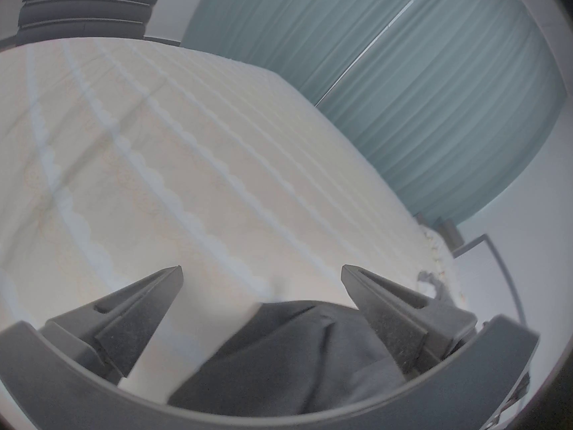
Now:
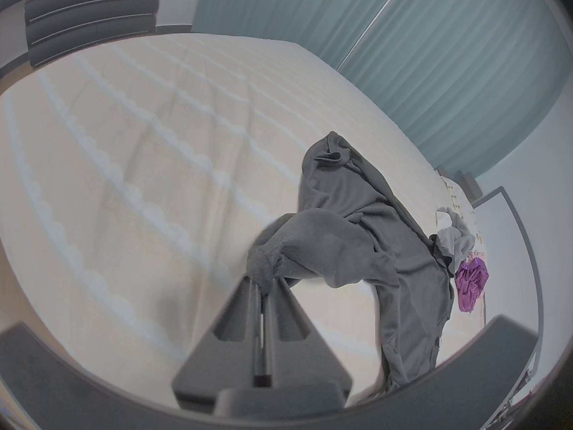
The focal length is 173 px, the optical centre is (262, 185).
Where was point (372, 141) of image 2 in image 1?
[338, 192]
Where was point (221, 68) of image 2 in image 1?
[124, 78]
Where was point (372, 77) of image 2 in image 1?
[353, 115]
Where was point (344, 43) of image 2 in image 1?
[327, 78]
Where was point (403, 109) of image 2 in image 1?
[384, 151]
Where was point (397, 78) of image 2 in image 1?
[379, 117]
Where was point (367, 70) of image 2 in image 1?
[348, 108]
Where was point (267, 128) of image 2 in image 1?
[115, 174]
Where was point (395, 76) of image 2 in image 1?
[377, 116]
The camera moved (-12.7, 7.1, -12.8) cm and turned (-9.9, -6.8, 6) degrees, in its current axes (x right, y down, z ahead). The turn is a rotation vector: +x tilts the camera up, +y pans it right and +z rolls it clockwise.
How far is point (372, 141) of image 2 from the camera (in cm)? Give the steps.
Match in image 1: (338, 192)
Lens distortion: too large to triangulate
Depth ≈ 47.0 cm
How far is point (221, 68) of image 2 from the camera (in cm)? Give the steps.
Match in image 1: (124, 78)
Lens distortion: too large to triangulate
Depth ≈ 32.4 cm
